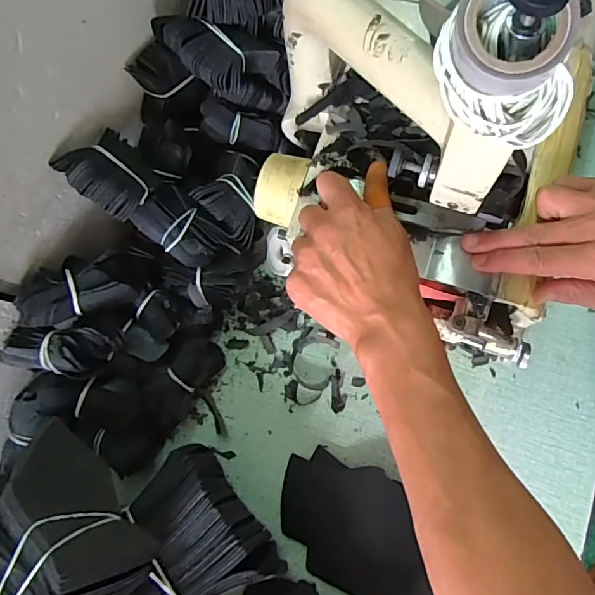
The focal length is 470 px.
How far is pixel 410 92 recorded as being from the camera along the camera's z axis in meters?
0.269

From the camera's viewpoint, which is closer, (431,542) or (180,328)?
(431,542)

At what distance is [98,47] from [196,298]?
237 millimetres

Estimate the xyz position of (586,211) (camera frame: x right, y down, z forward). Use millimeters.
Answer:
(215, -64, 319)

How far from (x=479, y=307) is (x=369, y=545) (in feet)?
0.795

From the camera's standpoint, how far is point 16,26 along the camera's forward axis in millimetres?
329

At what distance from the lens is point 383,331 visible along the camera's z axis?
29.0 centimetres

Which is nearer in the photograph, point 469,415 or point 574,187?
point 469,415

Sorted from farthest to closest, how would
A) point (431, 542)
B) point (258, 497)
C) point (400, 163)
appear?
point (258, 497)
point (400, 163)
point (431, 542)

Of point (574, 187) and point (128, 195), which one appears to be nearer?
point (574, 187)

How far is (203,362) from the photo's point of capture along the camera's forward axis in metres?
0.485

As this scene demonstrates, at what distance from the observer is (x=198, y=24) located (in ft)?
1.405

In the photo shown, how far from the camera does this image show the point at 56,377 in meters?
0.444

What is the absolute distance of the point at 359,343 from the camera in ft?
0.990

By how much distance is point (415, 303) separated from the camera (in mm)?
301

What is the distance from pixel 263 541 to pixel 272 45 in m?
0.458

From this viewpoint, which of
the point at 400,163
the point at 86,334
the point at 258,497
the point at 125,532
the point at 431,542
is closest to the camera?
the point at 431,542

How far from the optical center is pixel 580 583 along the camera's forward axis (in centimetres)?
21.0

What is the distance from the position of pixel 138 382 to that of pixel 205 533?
5.81 inches

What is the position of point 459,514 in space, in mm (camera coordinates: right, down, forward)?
(80, 104, 231)

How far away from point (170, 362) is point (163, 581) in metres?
0.179

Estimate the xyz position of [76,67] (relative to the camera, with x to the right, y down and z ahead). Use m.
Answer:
(-0.178, -0.190, 0.392)

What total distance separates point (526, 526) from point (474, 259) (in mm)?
190
